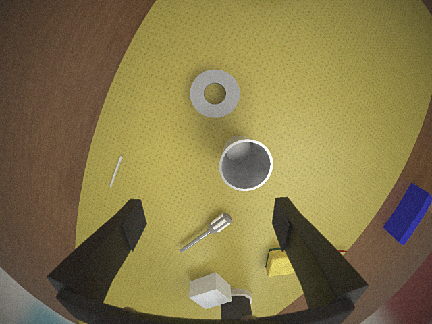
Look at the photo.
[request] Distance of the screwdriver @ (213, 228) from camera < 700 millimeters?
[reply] Yes.
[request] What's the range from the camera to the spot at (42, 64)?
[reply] 890 millimeters.
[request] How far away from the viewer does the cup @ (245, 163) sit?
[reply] 302 millimeters.
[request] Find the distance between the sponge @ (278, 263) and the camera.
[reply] 352 millimeters.
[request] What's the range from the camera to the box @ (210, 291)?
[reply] 353 millimeters.
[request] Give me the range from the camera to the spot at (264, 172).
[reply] 247 millimeters.
